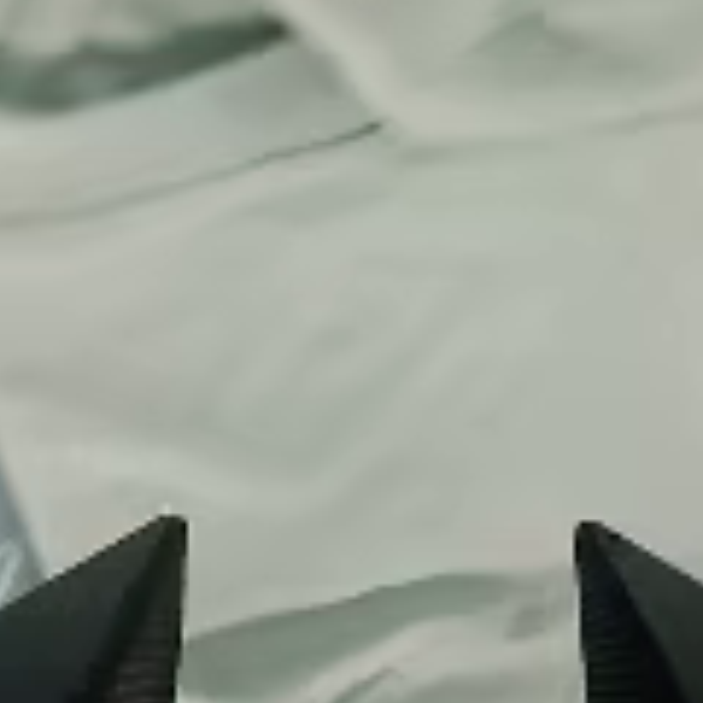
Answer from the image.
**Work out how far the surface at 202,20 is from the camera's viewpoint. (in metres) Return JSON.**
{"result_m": 0.232}

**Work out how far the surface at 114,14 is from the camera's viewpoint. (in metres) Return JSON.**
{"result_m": 0.227}

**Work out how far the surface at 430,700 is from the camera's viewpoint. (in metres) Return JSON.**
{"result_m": 0.371}

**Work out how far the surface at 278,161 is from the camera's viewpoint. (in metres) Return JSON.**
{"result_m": 0.254}

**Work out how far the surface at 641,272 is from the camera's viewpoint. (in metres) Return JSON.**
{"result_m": 0.300}

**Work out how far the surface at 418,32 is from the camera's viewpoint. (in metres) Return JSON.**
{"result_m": 0.246}

